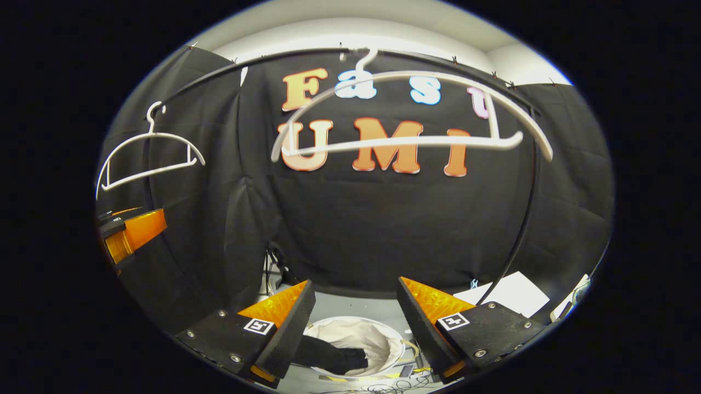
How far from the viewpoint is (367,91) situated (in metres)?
0.838

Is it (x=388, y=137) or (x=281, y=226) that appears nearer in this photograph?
(x=388, y=137)

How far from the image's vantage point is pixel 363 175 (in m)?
0.953

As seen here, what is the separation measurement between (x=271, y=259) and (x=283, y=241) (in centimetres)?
21.1

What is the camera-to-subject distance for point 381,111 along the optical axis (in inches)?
33.95

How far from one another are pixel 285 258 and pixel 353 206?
711 millimetres

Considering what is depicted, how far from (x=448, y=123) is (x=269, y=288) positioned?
72.31 inches

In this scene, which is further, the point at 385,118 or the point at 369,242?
the point at 369,242

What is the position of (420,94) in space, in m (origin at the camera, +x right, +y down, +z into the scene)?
(0.421, -0.743, 0.824)

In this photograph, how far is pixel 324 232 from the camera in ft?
3.524

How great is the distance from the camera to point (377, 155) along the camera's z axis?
91.4 cm

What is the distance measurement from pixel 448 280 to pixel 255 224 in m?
1.568

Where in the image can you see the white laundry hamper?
[383,342]

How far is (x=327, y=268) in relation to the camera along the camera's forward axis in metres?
1.166

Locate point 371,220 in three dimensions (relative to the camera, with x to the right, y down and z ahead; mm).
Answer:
(113, 131, 1028)

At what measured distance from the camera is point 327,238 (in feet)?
3.566

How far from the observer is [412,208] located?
99.1cm
